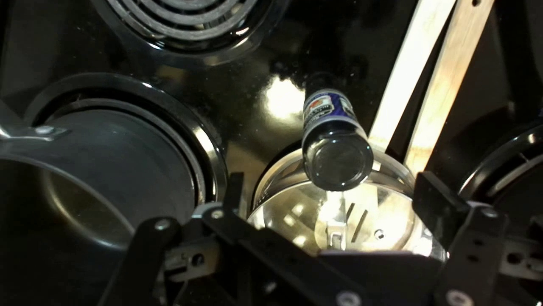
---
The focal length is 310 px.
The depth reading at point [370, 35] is 10 inches.
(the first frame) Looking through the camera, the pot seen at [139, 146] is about 10 inches away.
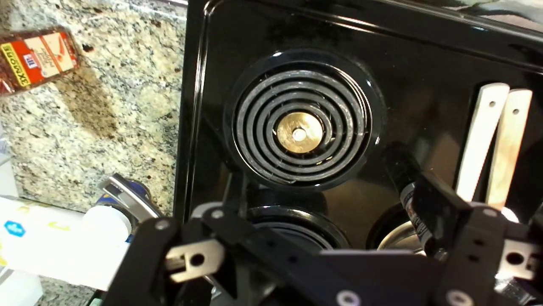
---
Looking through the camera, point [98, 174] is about 19 inches away.
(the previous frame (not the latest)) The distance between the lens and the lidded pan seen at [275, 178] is 13 inches.
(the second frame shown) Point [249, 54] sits 13 inches from the camera.
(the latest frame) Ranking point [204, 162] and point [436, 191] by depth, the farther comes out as point [204, 162].
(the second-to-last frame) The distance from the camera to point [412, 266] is 4 inches.
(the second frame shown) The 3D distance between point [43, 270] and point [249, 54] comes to 21 inches.
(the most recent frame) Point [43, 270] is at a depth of 21 inches.
